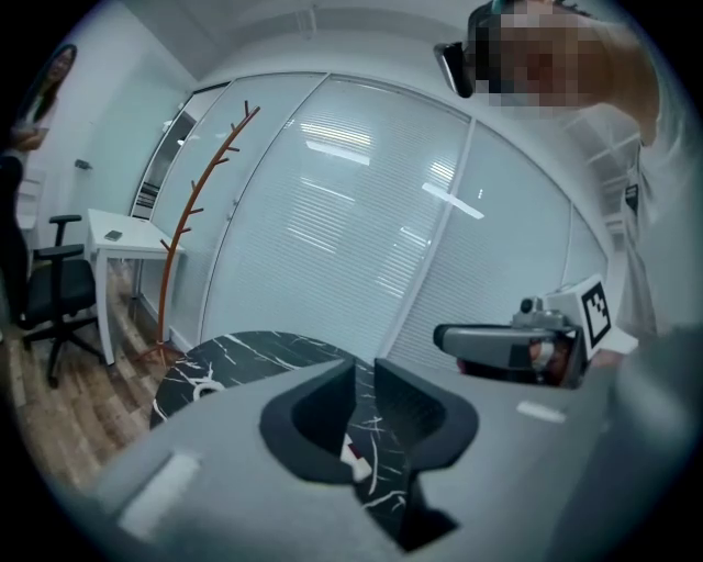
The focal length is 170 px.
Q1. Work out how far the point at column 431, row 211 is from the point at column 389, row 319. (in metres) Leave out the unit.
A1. 0.642

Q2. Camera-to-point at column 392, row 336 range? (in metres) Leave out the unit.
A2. 0.864

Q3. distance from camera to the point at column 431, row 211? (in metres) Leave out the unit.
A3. 0.834

